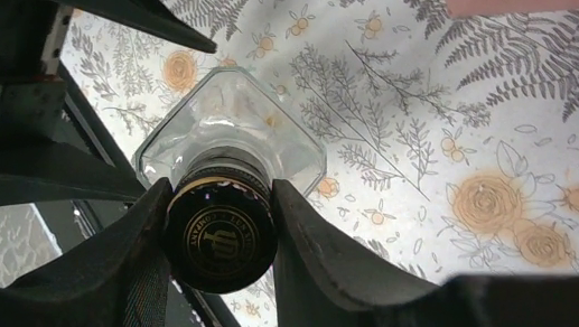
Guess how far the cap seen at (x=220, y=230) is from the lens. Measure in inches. The camera is 4.5 inches from the cap seen at (x=220, y=230).
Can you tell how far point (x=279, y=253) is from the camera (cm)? The depth is 12.9 centimetres.
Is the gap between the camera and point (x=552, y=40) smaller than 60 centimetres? Yes.
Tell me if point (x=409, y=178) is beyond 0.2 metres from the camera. Yes.
